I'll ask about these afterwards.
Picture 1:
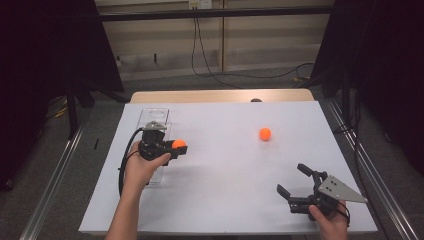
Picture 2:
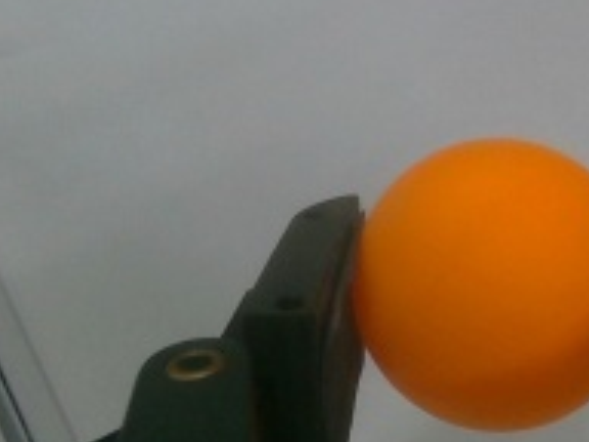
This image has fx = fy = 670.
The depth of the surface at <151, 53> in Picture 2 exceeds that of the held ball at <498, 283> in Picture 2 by 19 cm.
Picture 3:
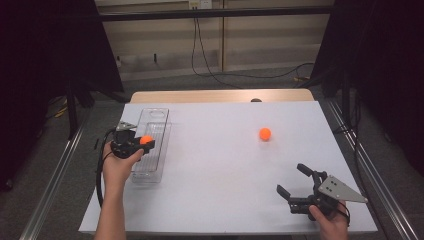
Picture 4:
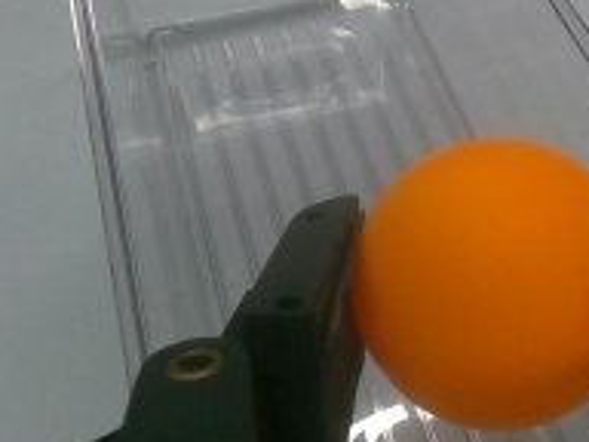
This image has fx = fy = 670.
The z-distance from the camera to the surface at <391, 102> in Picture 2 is 25 cm.
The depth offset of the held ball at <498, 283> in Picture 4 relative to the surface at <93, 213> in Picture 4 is -14 cm.
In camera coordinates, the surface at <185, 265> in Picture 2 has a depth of 21 cm.
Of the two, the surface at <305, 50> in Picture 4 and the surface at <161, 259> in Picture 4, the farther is the surface at <305, 50> in Picture 4.
